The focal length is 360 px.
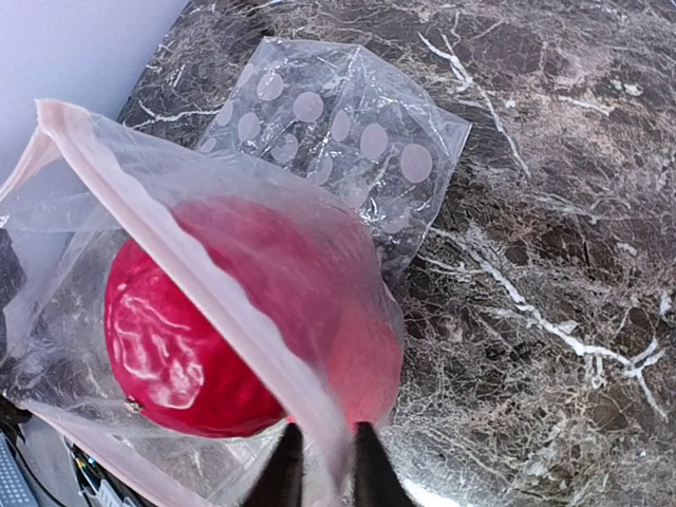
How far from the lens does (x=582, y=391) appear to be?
180 millimetres

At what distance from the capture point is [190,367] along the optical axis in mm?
81

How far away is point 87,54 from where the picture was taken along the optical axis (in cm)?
44.0

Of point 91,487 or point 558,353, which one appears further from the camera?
point 91,487

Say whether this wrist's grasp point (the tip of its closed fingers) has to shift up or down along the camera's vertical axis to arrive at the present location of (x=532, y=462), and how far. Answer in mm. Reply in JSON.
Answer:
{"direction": "down", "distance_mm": 84}

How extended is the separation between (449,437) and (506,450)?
0.040 m

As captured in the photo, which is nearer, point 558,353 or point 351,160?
point 558,353

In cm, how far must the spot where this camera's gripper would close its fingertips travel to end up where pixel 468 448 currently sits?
16.4

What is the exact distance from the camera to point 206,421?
0.083 metres

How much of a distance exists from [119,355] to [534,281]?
0.229m

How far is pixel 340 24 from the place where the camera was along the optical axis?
32.7 centimetres

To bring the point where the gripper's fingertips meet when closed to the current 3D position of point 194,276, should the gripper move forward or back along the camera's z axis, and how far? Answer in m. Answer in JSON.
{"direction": "back", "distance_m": 0.021}

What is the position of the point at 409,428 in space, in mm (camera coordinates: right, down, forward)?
(56, 119, 224)

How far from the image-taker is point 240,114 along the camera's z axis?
319 mm

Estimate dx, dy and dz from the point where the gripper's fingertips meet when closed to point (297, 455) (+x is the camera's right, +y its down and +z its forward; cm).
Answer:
(-0.7, -0.6, -2.0)

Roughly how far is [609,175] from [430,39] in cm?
19.2

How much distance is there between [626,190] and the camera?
188 mm

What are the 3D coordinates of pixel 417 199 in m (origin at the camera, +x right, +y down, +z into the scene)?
(0.063, -0.039, 0.248)

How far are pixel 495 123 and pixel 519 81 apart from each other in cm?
4.5

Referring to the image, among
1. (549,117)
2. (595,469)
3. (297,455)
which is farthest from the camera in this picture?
(549,117)

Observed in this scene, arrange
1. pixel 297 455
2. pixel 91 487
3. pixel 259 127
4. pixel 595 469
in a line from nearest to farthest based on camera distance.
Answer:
pixel 297 455 → pixel 595 469 → pixel 259 127 → pixel 91 487

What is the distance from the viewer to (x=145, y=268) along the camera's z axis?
0.088 m

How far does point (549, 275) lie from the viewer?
20.5 cm

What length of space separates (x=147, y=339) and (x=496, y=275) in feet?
0.688

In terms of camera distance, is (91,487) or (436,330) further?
(91,487)

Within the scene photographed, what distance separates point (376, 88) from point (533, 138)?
0.129 metres

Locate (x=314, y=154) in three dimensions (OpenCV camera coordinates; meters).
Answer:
(-0.011, -0.082, 0.290)
